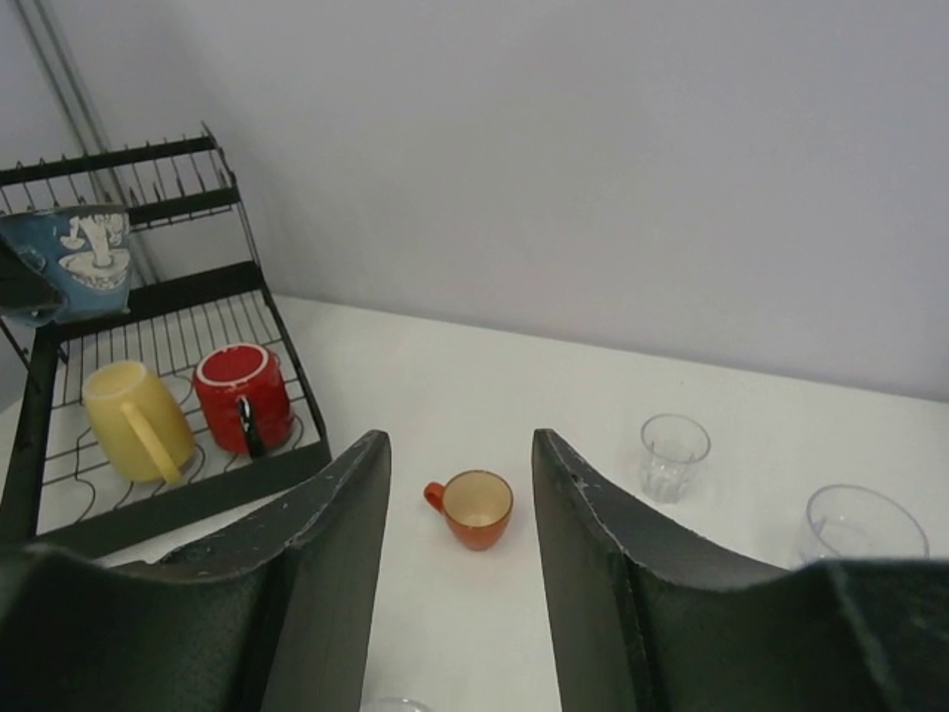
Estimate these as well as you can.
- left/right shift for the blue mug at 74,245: 30 cm to the left
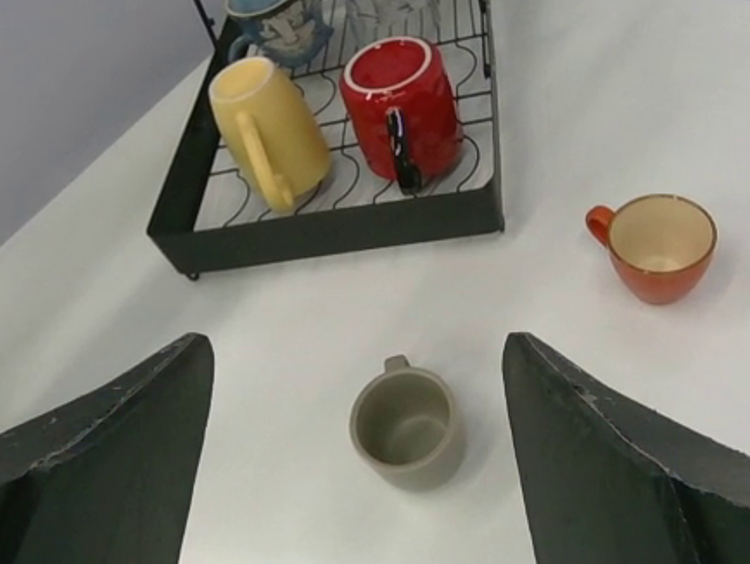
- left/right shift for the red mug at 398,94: 2 cm to the right
